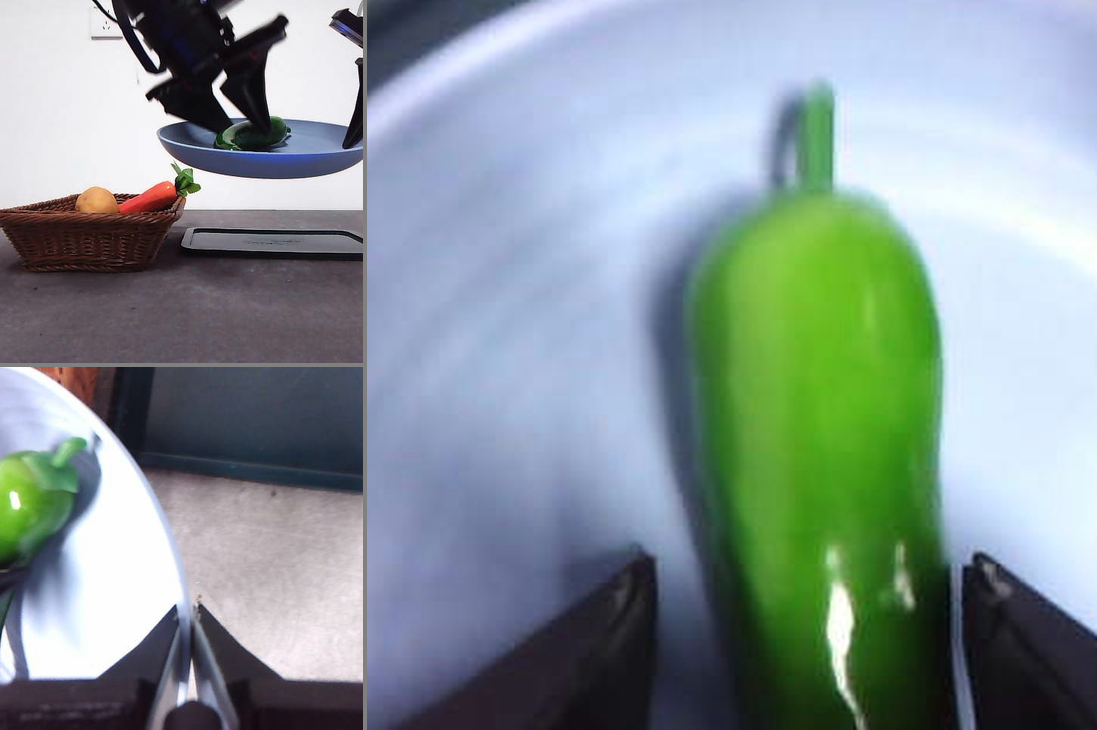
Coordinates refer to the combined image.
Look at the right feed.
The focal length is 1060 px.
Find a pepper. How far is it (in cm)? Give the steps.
Pixel: (819, 424)
Opposite edges: (708, 528), (941, 506)
Size in pixels = √((941 - 708)² + (528 - 506)²) = 234 px
Actual size ≈ 2.9 cm
Depth = focal length · actual size / size in pixels = 1060 · 2.9 / 234 = 13.1 cm
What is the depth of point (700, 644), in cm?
14.4
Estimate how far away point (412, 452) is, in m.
0.144
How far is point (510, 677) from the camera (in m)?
0.099
